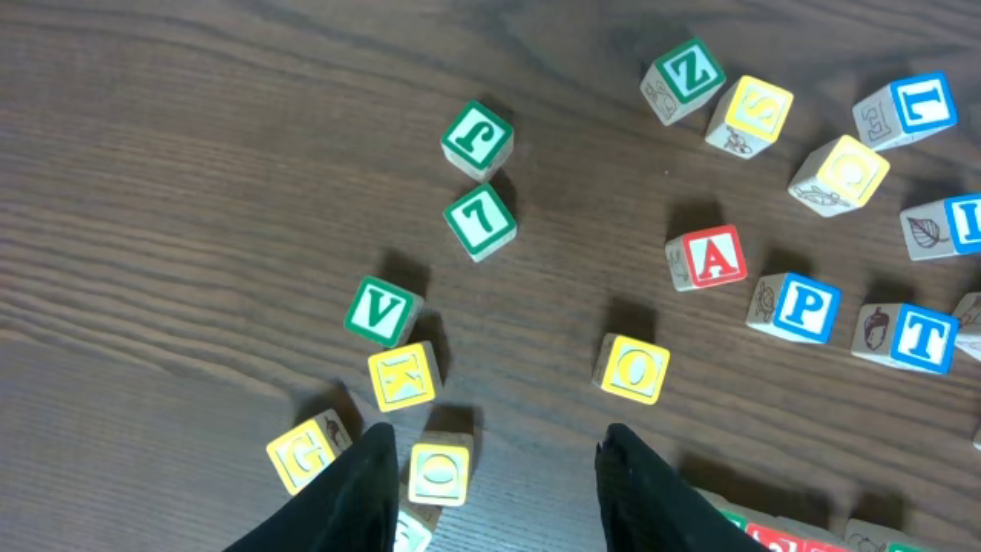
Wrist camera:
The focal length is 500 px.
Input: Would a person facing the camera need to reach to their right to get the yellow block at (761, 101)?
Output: No.
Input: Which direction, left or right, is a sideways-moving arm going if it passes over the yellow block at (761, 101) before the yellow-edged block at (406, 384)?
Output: Left.
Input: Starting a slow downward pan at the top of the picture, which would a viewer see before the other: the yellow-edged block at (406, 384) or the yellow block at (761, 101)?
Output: The yellow block.
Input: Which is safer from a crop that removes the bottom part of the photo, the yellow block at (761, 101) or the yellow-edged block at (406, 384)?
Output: The yellow block.
